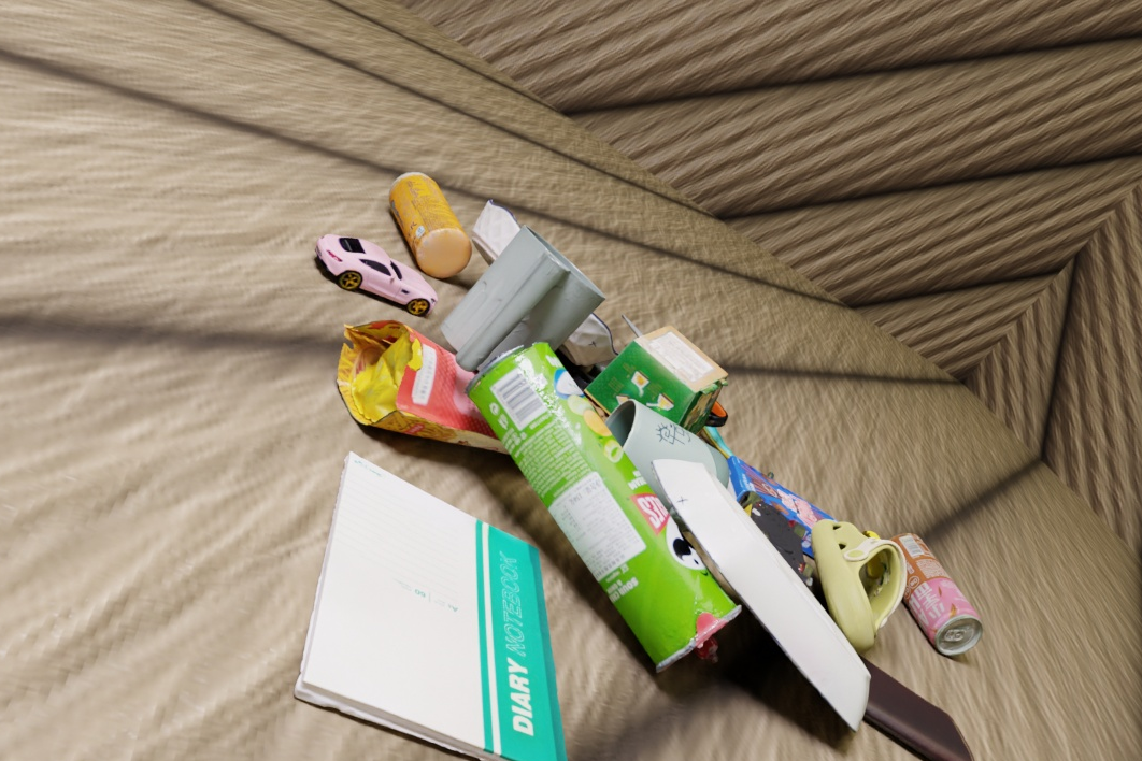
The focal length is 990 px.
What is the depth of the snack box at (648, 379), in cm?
94.8
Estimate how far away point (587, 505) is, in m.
0.645
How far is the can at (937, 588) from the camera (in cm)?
110.0
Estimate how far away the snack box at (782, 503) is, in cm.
106.5
